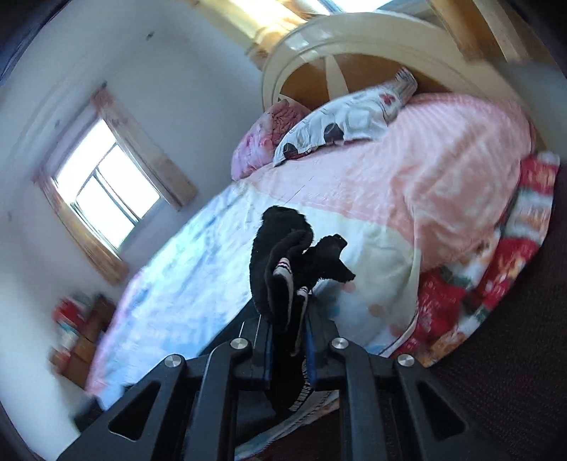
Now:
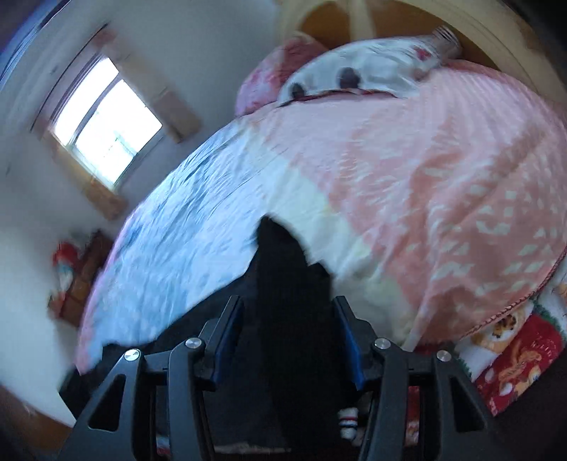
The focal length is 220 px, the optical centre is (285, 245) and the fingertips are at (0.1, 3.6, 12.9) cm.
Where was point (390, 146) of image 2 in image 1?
[374, 174]
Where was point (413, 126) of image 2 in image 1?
[388, 156]
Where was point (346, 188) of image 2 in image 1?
[350, 204]
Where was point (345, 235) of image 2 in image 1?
[357, 223]
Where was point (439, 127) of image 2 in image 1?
[405, 150]
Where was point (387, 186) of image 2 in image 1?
[377, 195]
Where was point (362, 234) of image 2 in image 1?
[368, 219]
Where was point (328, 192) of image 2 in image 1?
[338, 210]
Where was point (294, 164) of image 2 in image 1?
[302, 204]
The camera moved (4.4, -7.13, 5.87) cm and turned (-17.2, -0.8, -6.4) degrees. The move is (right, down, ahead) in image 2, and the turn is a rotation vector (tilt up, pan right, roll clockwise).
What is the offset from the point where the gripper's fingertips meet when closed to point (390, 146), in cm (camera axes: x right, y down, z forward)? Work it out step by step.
Same point in image 1: (374, 174)
Lens distortion: too large to triangulate
Depth ≈ 19.5 cm
Right of the camera ≈ 11.1 cm
Down from the camera ≈ -10.4 cm
Offset = (right, down, depth) − fingertips = (11.1, -10.4, 19.5) − (0.1, 3.6, 12.9) = (11.0, -14.0, 6.6) cm
Between the fingers? no
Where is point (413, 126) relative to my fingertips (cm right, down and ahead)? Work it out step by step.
Same point in image 1: (388, 156)
Lens distortion: too large to triangulate
Depth ≈ 19.6 cm
Right of the camera ≈ 15.0 cm
Down from the camera ≈ -14.0 cm
Offset = (right, down, depth) − fingertips = (15.0, -14.0, 19.6) − (0.1, 3.6, 12.9) = (14.9, -17.6, 6.7) cm
Between the fingers? no
